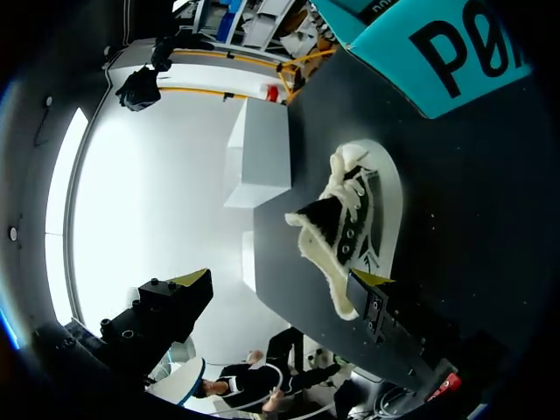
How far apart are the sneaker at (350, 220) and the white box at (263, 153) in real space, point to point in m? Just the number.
0.36
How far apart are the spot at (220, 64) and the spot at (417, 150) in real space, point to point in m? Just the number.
2.20
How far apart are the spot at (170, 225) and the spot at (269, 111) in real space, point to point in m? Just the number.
1.31
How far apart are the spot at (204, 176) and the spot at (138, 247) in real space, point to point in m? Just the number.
0.88
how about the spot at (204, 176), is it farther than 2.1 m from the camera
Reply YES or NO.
NO
